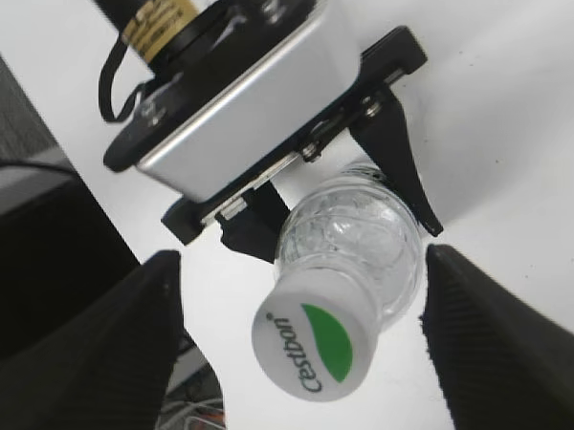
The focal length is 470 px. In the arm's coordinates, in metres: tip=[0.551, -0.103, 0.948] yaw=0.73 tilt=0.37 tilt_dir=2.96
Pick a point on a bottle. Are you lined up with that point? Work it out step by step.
Bottle: at (349, 261)
Going straight down, the gripper lands at: (307, 277)
Gap right in the picture ≈ 0.009 m
Gap up in the picture ≈ -0.001 m
Picture right, in the arm's axes = (cos(yaw), sin(yaw)) = (cos(0.73), sin(0.73)) = (0.745, 0.667)
Picture up, in the arm's axes = (-sin(yaw), cos(yaw)) = (-0.667, 0.745)
Move = gap right × picture right + gap up × picture up = 0.009 × (0.745, 0.667) + (-0.001) × (-0.667, 0.745) = (0.007, 0.005) m
Goal = tip + move = (0.551, -0.103) + (0.007, 0.005) = (0.558, -0.098) m
Length of the move = √(0.007² + 0.005²) = 0.009 m
Lined up (within 0.02 m)? 0.009 < 0.02, so yes
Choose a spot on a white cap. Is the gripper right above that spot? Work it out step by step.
White cap: at (316, 325)
Going straight down, the gripper lands at: (307, 277)
Gap right in the picture ≈ 0.003 m
Gap up in the picture ≈ -0.010 m
Picture right, in the arm's axes = (cos(yaw), sin(yaw)) = (cos(0.73), sin(0.73)) = (0.745, 0.667)
Picture up, in the arm's axes = (-sin(yaw), cos(yaw)) = (-0.667, 0.745)
Move = gap right × picture right + gap up × picture up = 0.003 × (0.745, 0.667) + (-0.010) × (-0.667, 0.745) = (0.009, -0.005) m
Goal = tip + move = (0.551, -0.103) + (0.009, -0.005) = (0.560, -0.108) m
Length of the move = √(0.009² + (-0.005)²) = 0.010 m
Lined up (within 0.02 m)? 0.010 < 0.02, so yes
